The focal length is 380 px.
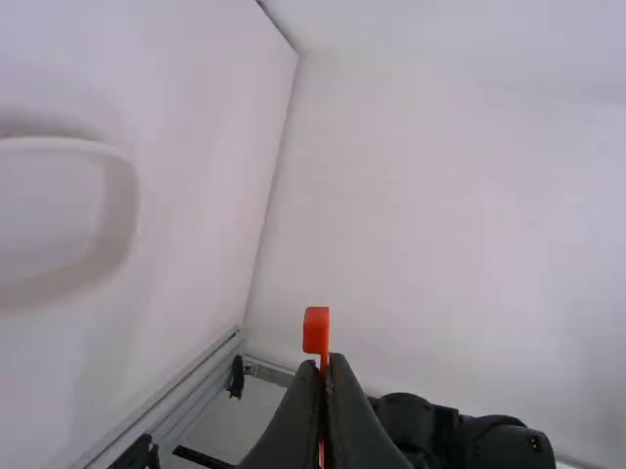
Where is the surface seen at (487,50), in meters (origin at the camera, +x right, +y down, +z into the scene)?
(0.299, -0.339, 0.682)

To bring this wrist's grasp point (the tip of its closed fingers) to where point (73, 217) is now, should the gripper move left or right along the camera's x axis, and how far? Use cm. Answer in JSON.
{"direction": "left", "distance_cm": 24.7}

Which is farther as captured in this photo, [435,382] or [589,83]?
[435,382]

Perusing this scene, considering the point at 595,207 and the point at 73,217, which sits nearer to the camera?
the point at 73,217

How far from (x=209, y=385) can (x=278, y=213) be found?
16.88 inches

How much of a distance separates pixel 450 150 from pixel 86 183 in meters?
0.75

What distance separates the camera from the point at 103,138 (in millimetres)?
389

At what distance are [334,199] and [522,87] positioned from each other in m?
0.49

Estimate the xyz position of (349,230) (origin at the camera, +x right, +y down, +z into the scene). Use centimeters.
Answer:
(7.0, -2.0, 94.4)

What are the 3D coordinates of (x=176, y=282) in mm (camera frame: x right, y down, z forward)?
(-235, 72, 618)

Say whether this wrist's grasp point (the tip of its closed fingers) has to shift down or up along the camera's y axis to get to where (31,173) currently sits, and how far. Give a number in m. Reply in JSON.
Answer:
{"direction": "up", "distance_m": 0.090}

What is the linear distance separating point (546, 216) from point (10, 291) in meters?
0.95

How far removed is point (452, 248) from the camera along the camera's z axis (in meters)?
0.91

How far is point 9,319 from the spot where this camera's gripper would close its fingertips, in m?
0.38

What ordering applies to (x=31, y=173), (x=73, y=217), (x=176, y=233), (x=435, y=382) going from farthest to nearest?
(x=435, y=382) > (x=176, y=233) > (x=73, y=217) > (x=31, y=173)

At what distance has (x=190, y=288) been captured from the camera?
2.202 ft

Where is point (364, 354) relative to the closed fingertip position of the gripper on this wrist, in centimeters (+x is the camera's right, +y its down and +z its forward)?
(10.9, 26.2, 88.2)

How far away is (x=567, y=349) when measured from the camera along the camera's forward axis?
884mm

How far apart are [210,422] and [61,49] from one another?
848 mm

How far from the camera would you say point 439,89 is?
0.87 metres

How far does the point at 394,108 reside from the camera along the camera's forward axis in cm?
88.9

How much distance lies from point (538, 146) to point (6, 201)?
0.93m

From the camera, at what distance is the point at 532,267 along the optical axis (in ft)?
2.88

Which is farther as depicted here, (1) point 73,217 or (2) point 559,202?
(2) point 559,202

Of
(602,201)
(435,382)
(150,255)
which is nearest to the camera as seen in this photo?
(150,255)

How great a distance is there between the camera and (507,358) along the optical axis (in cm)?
91.3

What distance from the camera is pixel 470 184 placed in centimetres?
88.0
